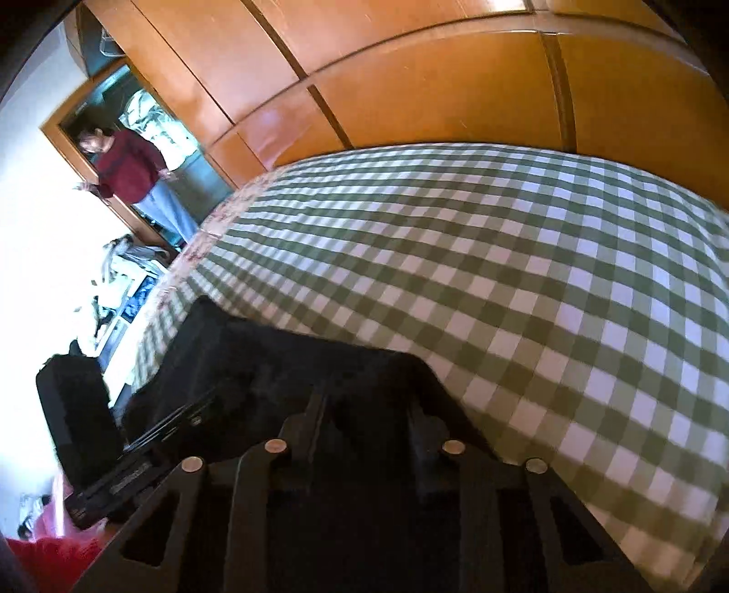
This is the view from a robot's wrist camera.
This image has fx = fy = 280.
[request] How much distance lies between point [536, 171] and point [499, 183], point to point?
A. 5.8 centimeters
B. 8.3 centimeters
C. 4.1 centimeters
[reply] C
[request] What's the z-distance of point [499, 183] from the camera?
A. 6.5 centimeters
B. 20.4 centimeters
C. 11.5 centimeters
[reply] B
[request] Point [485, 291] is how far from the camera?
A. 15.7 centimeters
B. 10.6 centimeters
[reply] A
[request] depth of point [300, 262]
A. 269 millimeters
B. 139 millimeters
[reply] A
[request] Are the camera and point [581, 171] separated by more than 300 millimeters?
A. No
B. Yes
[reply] A
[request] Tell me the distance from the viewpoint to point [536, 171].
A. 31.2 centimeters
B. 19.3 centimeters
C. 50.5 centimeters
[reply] B
